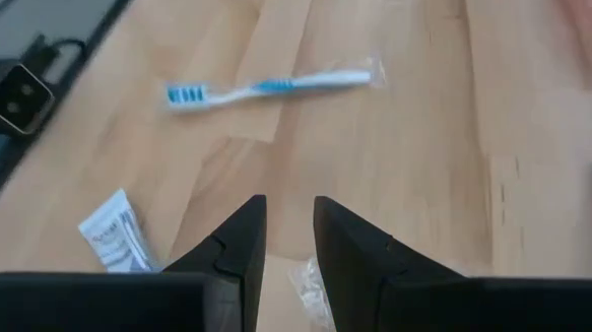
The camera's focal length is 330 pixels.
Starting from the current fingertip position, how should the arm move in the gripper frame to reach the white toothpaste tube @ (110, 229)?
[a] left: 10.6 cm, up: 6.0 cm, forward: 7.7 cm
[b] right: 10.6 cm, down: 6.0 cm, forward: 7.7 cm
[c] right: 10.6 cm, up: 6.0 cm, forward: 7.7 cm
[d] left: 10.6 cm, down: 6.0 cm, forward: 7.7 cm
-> d
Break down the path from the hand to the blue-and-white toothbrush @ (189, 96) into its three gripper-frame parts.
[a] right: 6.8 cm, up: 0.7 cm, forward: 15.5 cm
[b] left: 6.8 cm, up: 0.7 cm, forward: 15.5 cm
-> b
